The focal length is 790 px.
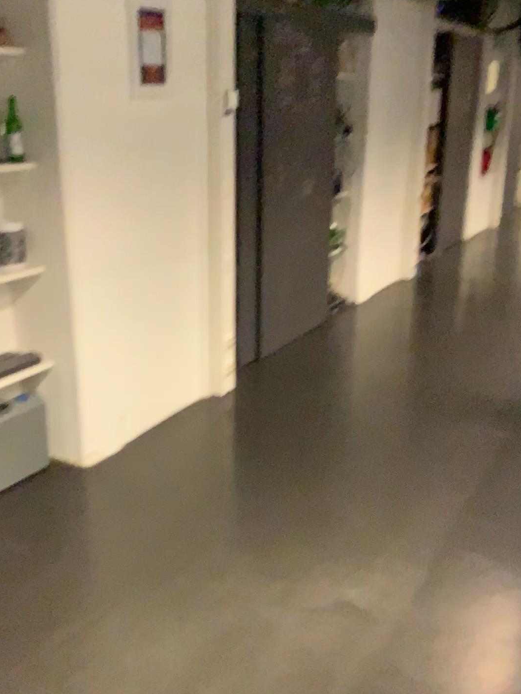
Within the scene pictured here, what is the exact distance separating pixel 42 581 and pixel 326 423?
175 cm

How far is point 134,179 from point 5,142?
60 centimetres

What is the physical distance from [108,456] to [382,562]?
1343 mm

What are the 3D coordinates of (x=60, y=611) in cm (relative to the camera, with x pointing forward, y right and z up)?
(240, -62, -82)

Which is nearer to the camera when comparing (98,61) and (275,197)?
(98,61)

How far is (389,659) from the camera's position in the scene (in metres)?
2.25

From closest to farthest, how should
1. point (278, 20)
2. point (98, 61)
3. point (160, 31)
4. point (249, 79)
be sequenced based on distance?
1. point (98, 61)
2. point (160, 31)
3. point (249, 79)
4. point (278, 20)

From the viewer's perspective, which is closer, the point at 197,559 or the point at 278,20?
the point at 197,559

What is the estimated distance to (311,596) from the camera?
2519 millimetres

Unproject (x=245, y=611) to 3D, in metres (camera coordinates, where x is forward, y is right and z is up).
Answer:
(2.42, -0.05, -0.82)

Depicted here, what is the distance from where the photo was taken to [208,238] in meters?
4.01

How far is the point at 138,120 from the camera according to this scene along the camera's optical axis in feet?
11.1

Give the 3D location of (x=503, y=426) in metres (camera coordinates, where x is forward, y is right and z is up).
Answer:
(3.90, 1.19, -0.39)

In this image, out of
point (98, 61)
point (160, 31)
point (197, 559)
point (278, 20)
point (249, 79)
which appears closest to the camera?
point (197, 559)

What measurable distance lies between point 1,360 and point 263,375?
176 centimetres

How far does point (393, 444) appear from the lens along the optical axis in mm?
3657

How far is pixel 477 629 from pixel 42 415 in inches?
76.0

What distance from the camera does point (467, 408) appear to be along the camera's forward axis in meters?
4.12

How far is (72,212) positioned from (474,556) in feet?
6.38

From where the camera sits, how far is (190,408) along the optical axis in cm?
409

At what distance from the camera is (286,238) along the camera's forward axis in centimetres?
489

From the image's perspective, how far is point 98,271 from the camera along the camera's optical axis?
3.23 meters

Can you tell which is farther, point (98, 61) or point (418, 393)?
point (418, 393)
